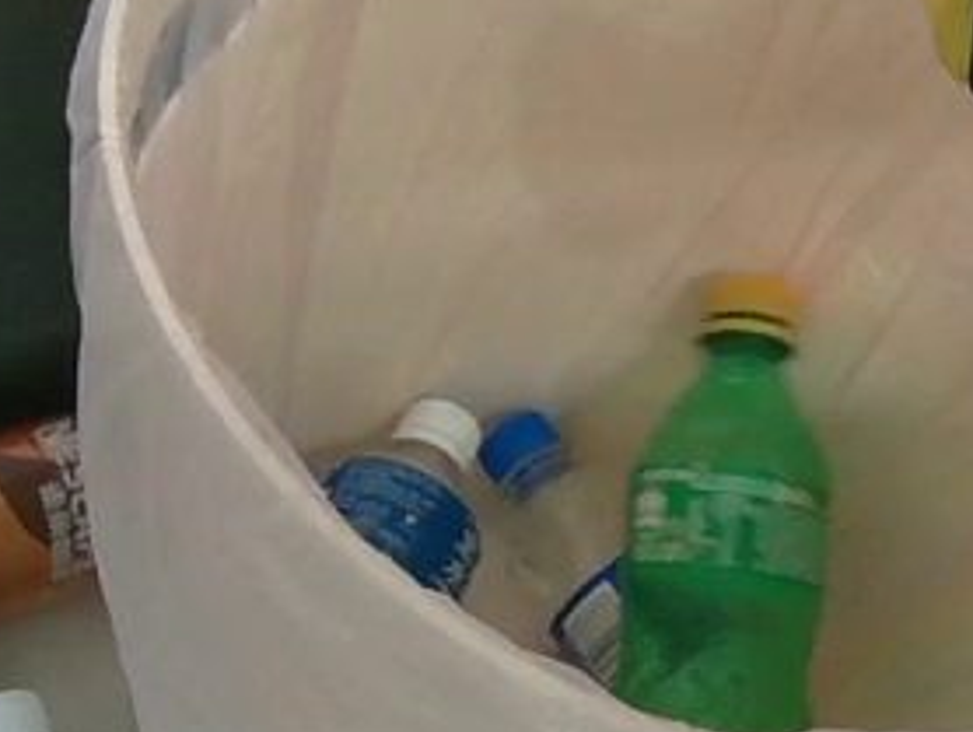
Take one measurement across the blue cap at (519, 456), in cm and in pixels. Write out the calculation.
Actual size ~ 3.3 cm
Opposite edges: (493, 483), (555, 421)
Apparent size = sqrt((555 - 493)**2 + (483 - 421)**2) = 88 px
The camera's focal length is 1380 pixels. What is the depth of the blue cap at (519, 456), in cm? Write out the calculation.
Depth = focal length * actual size / apparent size = 1380 * 3.3 / 88 = 51.8 cm
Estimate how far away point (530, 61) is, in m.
0.404
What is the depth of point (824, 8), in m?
0.395
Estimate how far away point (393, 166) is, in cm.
40.7
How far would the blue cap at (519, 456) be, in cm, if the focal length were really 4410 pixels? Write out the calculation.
Depth = focal length * actual size / apparent size = 4410 * 3.3 / 88 = 165.4 cm
